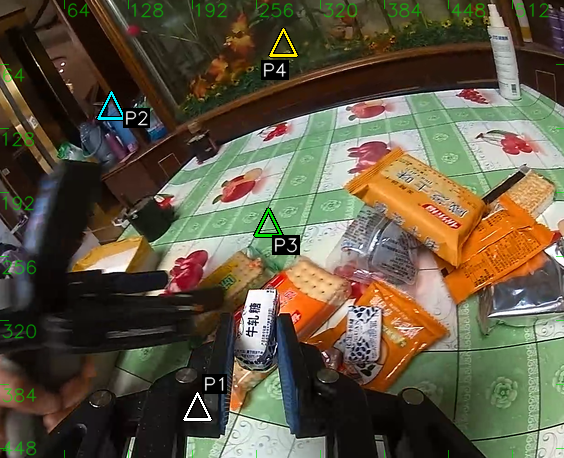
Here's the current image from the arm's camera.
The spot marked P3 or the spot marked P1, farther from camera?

the spot marked P3

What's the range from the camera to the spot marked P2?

4.5 feet

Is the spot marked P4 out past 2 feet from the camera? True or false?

true

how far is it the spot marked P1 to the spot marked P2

6.0 feet

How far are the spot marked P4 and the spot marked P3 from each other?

3.7 feet

